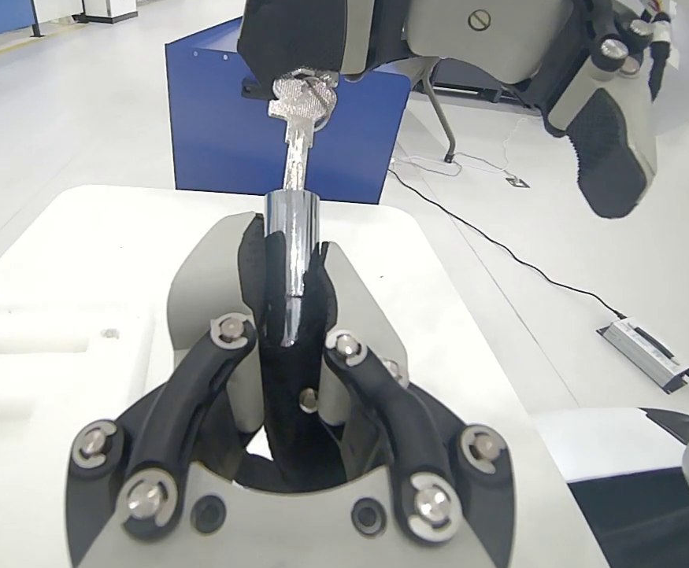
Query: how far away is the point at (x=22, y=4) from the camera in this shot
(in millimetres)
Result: About 3210 mm from the camera.
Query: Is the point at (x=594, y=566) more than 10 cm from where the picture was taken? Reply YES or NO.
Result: YES
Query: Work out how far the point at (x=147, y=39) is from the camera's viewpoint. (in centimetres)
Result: Around 405.8 cm.
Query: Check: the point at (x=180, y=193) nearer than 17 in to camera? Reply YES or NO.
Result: NO
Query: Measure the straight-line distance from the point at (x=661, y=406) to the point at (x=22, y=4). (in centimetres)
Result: 593.6 cm
